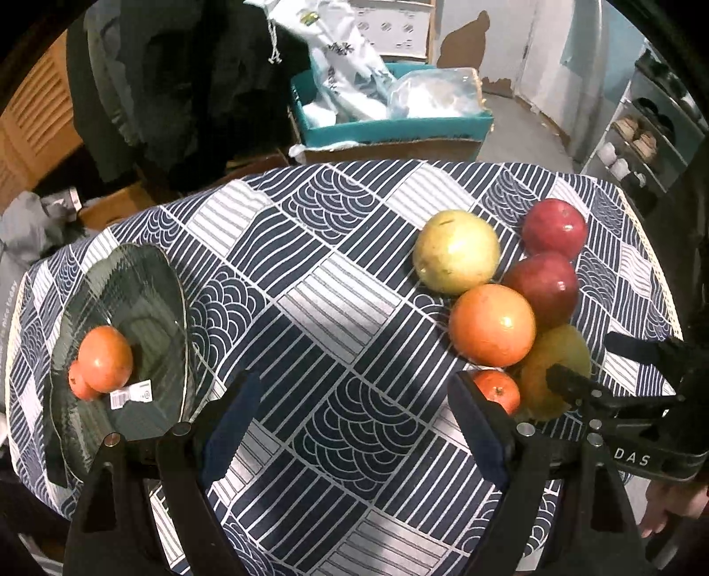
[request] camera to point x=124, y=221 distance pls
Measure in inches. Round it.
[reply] 10
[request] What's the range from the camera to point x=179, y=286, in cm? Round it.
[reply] 17
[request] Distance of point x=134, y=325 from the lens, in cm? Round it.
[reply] 21
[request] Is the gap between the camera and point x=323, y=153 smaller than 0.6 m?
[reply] yes
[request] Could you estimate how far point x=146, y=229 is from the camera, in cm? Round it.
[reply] 24
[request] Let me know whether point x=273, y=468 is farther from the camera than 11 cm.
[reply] yes
